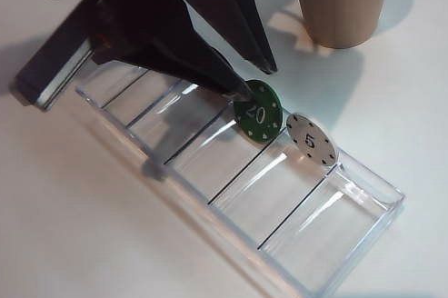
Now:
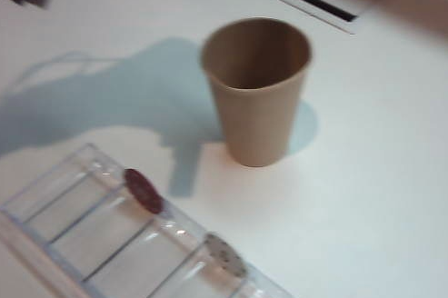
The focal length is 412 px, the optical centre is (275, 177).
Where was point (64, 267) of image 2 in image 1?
[144, 150]
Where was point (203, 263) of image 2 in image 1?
[285, 154]
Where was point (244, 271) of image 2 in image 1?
[333, 157]
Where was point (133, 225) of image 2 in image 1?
[211, 110]
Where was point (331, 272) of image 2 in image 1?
[431, 162]
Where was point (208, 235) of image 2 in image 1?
[292, 118]
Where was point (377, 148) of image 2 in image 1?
out of view
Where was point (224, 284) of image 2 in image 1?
[310, 173]
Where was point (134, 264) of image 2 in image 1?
[213, 150]
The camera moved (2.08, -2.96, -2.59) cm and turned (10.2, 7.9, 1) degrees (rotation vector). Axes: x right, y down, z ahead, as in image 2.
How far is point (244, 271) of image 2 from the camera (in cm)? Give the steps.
Same point in image 1: (333, 157)
Lens distortion: small
With the camera's turn undone = (333, 157) rotated by (-10.2, -7.9, -1) degrees = (276, 230)
Disparity in y = 230 - 271 = -41 px
Pixels from centre = 230 - 177 = 53 px
Depth = (focal length · move down - pixels from centre · move ahead) / disparity = (412 · (-2.96) - 53 · (-2.59)) / (-41) = (-1219.52 - (-137.27)) / (-41) = -1082.25 / (-41) = 26.4 cm
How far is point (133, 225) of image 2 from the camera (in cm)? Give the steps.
Same point in image 1: (211, 110)
Lens distortion: small
With the camera's turn undone = (211, 110) rotated by (-10.2, -7.9, -1) degrees = (152, 185)
Disparity in y = 185 - 225 = -40 px
Pixels from centre = 185 - 177 = 8 px
Depth = (focal length · move down - pixels from centre · move ahead) / disparity = (412 · (-2.96) - 8 · (-2.59)) / (-40) = (-1219.52 - (-20.72)) / (-40) = -1198.8 / (-40) = 30.0 cm
